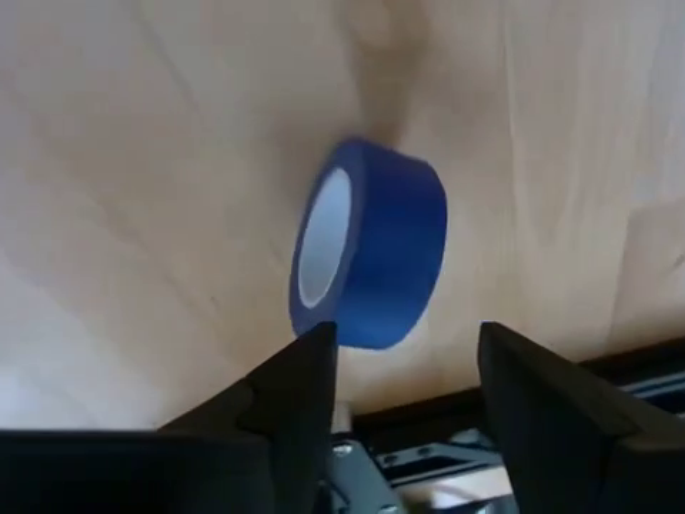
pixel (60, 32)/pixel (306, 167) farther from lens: pixel (306, 167)
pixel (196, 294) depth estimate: 20cm
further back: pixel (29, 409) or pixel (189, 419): pixel (29, 409)
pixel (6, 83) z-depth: 13cm
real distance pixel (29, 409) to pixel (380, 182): 23cm
